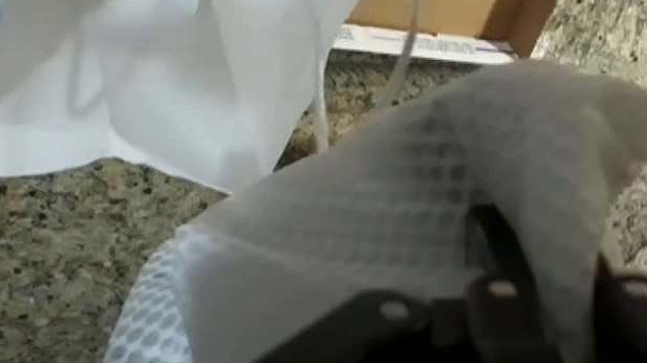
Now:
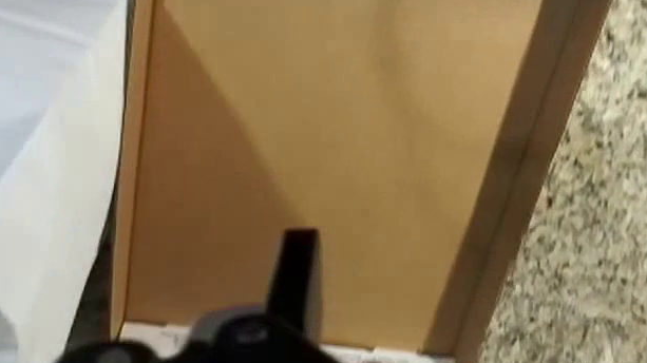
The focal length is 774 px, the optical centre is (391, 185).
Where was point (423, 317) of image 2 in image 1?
out of view
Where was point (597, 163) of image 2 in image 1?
out of view
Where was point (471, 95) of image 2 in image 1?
out of view
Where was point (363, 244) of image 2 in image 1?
out of view
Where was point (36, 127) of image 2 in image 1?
out of view
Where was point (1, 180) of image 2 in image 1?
out of view
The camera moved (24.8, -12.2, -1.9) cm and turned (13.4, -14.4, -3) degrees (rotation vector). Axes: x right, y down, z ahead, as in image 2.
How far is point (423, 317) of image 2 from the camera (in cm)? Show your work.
Match in image 1: out of view, so can't triangulate
Depth by eye ≈ 72.1 cm
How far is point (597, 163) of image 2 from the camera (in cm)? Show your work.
Match in image 1: out of view, so can't triangulate
Depth by eye ≈ 66.9 cm
